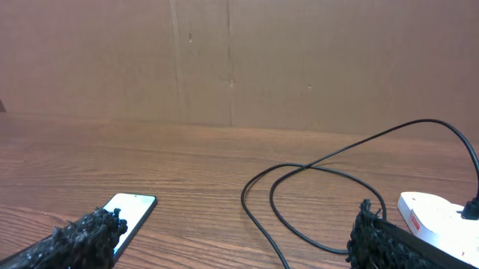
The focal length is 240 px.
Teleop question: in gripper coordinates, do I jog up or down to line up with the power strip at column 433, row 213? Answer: Down.
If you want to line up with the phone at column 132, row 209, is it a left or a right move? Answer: Left.
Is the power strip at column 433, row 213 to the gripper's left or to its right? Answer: Right.
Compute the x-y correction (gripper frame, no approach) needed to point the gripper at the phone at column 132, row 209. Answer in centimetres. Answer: Left by 16.0 centimeters and down by 18.5 centimeters.
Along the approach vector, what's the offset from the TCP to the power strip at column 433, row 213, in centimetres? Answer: Approx. 14.0 centimeters.
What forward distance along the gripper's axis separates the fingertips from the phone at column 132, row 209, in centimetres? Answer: Approx. 21.1 centimeters.
